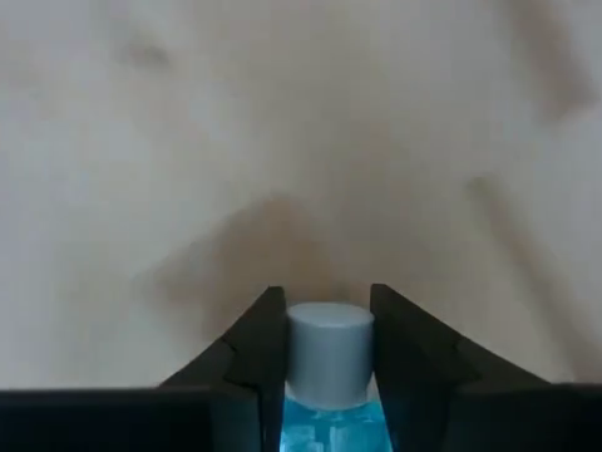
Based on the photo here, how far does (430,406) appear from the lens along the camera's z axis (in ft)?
0.217

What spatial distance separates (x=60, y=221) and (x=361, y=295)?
83 mm

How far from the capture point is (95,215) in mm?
106

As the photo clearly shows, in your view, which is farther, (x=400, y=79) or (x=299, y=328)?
(x=400, y=79)

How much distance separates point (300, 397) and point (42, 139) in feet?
0.300

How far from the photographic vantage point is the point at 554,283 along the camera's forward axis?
4.55 inches

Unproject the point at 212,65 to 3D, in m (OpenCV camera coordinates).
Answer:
(-0.023, -0.041, 0.105)

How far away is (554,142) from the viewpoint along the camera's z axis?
4.40 inches

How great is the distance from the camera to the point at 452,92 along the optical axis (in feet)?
0.357

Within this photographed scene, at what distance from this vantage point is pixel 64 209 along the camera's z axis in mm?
106

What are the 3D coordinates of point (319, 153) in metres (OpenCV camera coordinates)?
(0.005, -0.019, 0.108)

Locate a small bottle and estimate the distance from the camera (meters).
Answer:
[329,376], 0.086 meters

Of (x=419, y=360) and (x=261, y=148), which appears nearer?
(x=419, y=360)

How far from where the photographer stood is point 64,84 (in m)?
0.103

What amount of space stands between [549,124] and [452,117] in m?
0.027

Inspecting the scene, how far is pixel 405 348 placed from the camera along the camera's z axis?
0.249 ft

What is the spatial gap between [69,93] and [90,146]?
1.4 cm
